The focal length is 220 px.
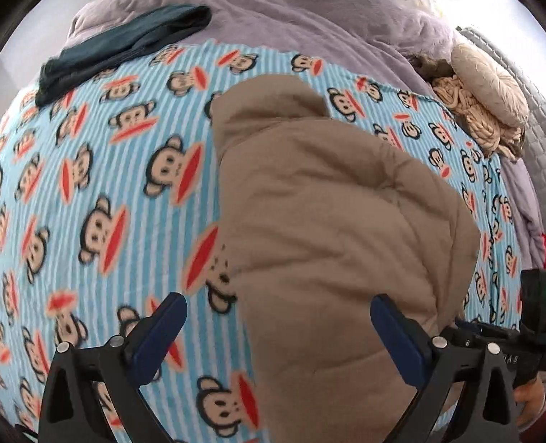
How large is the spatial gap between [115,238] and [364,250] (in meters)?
0.24

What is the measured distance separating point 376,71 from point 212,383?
0.73m

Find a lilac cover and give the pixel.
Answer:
(311, 24)

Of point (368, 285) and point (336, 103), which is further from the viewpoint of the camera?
point (336, 103)

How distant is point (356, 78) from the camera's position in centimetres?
39.8

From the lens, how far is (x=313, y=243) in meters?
0.14

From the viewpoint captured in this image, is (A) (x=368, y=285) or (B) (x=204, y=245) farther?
(B) (x=204, y=245)

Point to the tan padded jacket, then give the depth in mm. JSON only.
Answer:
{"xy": [330, 219], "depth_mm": 140}

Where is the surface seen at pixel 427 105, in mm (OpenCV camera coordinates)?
(412, -318, 429)

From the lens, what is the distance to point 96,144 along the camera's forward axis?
0.23 metres

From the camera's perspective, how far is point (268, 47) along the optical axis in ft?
1.23

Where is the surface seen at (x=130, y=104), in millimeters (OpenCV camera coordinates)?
(-222, -185, 257)

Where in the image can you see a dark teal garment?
(129, 50)

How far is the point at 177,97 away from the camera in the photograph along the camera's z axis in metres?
0.28

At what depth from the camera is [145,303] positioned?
188mm

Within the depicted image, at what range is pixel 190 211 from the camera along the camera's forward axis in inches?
9.04

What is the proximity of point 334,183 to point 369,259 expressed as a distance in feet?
0.19

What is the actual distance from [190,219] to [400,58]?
771 millimetres

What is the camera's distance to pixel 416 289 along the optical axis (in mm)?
132

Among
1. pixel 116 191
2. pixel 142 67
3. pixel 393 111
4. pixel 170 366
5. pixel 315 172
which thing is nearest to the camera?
pixel 315 172
